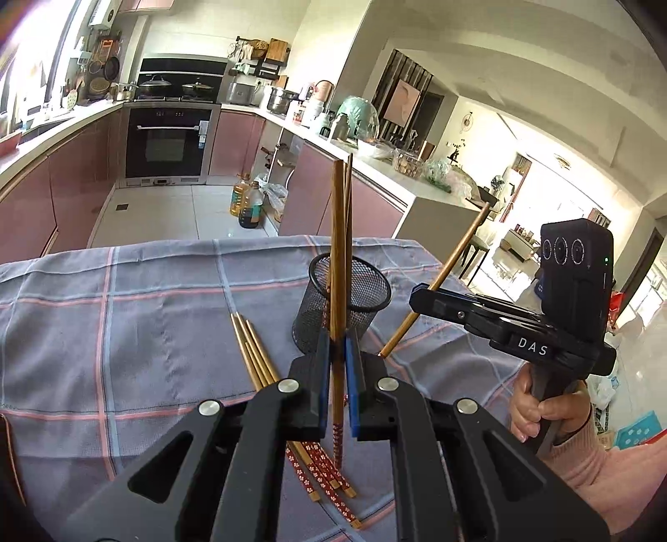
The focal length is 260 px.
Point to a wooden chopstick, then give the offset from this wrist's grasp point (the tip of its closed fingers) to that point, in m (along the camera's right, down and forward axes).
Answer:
[338, 267], offset (0.001, -0.036, -0.015)

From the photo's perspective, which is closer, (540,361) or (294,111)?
(540,361)

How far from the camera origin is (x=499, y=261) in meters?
3.850

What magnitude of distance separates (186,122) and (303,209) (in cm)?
144.1

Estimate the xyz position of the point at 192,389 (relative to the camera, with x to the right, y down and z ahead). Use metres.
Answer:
(-0.134, 0.112, 0.195)

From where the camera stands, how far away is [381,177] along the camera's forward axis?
0.852 metres

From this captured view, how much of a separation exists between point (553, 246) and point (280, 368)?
28.7cm

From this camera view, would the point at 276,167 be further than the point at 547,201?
No

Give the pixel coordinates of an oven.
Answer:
(167, 142)

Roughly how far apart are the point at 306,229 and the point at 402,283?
0.947 metres

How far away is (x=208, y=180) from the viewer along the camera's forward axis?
2.102 meters

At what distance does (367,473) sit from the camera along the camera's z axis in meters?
0.183

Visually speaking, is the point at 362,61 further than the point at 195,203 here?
No

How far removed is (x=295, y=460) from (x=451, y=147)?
5206 millimetres

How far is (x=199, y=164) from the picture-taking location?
1.957 meters

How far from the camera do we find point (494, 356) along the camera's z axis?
1.216 ft

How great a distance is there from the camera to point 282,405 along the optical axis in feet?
0.229

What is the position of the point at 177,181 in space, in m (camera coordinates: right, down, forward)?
(-1.449, -0.811, 1.926)

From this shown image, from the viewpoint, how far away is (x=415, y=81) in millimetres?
3062

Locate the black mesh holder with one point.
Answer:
(367, 288)
